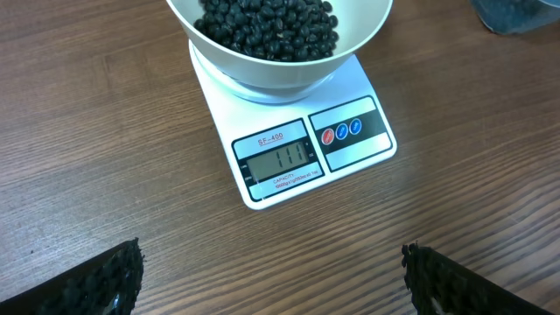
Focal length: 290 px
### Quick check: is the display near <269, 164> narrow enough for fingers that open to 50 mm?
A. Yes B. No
A

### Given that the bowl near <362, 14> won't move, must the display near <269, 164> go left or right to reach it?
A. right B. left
A

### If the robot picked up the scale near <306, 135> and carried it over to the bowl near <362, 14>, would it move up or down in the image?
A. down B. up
B

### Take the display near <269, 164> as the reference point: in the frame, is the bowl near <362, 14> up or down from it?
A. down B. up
B

